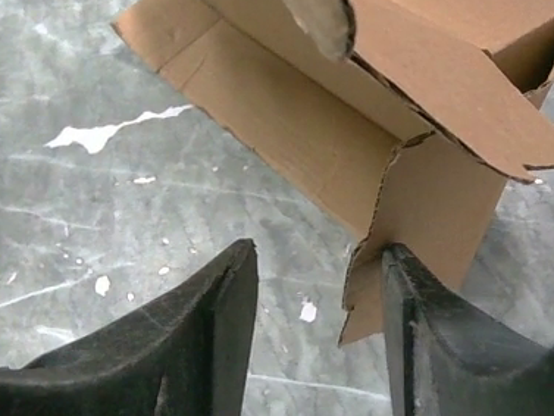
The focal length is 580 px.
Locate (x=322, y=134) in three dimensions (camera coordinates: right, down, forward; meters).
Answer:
(0.021, -0.034, 0.264)

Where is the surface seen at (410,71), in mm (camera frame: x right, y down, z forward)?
(27, -28, 115)

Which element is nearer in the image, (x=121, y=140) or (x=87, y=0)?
(x=121, y=140)

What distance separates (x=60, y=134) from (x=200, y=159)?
8.1 centimetres

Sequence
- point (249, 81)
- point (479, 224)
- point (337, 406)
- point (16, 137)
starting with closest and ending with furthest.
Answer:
point (479, 224) < point (337, 406) < point (249, 81) < point (16, 137)

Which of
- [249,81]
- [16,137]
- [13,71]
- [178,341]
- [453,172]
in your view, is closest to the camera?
[178,341]

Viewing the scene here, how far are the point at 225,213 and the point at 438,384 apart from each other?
204mm

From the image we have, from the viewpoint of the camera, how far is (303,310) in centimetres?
23.7

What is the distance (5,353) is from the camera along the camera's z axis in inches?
10.42

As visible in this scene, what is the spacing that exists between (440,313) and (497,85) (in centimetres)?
6.1

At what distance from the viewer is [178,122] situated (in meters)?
0.293

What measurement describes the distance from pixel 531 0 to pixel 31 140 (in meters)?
0.254

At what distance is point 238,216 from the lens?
26.2cm

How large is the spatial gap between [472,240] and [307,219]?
0.081m

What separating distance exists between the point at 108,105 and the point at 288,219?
12.2 centimetres

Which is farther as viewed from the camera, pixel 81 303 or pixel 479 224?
pixel 81 303

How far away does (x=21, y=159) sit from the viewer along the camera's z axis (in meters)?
0.309

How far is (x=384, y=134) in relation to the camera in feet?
0.836

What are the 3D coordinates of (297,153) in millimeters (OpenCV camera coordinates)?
(10, -25, 264)

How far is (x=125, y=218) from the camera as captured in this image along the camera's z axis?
27.7cm

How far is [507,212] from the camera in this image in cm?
23.0

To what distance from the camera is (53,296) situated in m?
0.270
